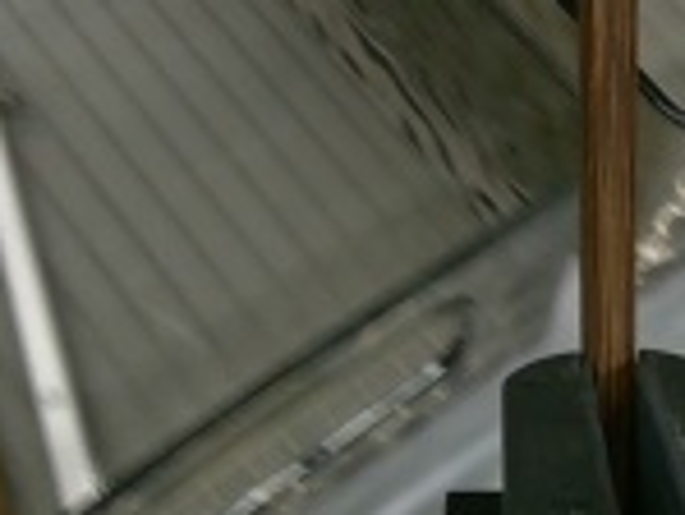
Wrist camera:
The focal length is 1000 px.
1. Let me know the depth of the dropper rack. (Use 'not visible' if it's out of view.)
not visible
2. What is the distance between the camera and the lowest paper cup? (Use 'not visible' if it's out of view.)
not visible
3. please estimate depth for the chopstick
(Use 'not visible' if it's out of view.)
The chopstick is at a depth of 8.8cm.
